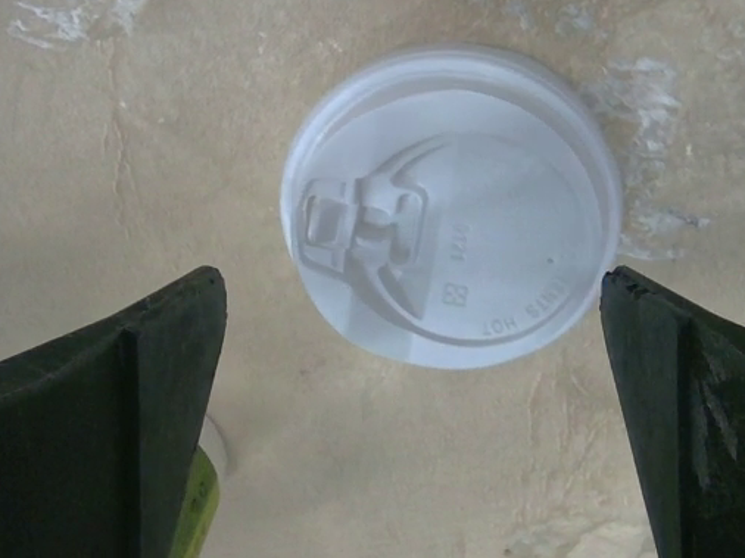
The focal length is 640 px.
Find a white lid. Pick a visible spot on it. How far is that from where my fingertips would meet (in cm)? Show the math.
Where the fingertips would meet: at (412, 280), depth ≈ 15.0 cm
White lid: at (452, 175), depth ≈ 15.4 cm
Forward = object depth - fingertip depth = 15.4 - 15.0 = 0.4 cm
Right of the fingertips ≈ 1.0 cm
Down from the fingertips ≈ -2.5 cm
Straight-line distance = sqrt(forward^2 + right^2 + down^2) = sqrt(0.4^2 + 1.0^2 + (-2.5)^2) = 2.7 cm
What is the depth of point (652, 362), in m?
0.12
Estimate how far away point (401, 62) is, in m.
0.16
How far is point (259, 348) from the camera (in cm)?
21.7
